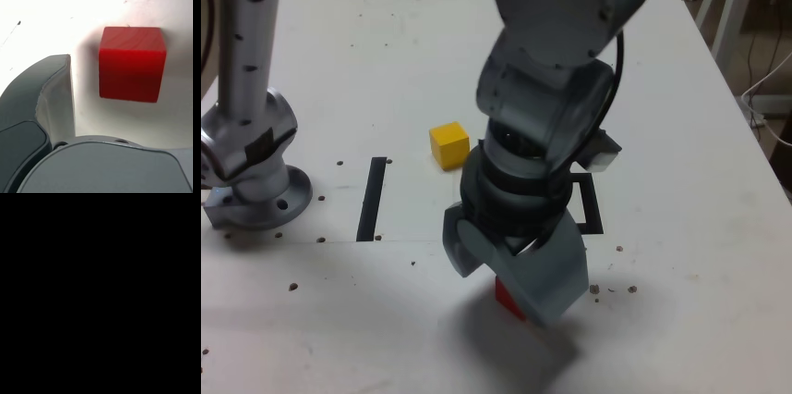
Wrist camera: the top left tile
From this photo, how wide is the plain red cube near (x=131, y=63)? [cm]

3.9 cm

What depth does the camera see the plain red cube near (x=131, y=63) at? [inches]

4.9 in

